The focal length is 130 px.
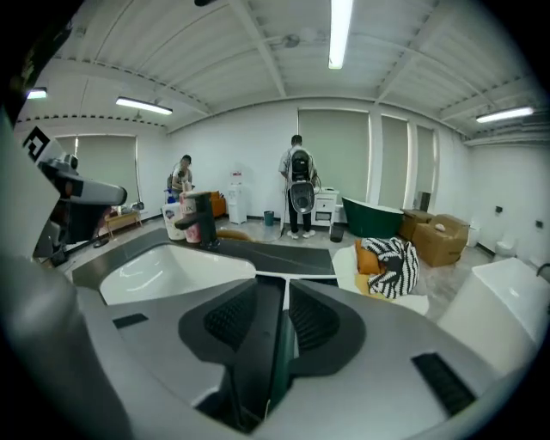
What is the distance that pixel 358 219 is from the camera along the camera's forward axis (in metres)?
2.01

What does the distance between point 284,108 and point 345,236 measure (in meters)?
2.90

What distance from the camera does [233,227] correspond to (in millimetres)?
2574

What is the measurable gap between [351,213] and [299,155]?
4.514 feet

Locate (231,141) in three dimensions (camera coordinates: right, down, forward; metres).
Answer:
(-1.037, -1.807, 2.754)

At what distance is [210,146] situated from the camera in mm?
2908

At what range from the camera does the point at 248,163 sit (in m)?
2.82

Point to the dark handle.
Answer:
(278,344)

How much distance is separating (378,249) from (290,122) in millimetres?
2777

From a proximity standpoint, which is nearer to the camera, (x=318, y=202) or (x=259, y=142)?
(x=318, y=202)

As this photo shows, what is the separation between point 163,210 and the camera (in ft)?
1.31

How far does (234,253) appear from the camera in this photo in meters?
0.37

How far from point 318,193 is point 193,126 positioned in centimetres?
379.2

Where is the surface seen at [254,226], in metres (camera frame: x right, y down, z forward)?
(-0.414, 0.197, 2.622)

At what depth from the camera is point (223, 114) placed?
260.4 centimetres

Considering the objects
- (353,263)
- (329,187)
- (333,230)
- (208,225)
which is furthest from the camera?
(329,187)

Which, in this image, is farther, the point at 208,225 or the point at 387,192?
the point at 387,192

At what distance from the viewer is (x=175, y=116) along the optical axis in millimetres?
2486
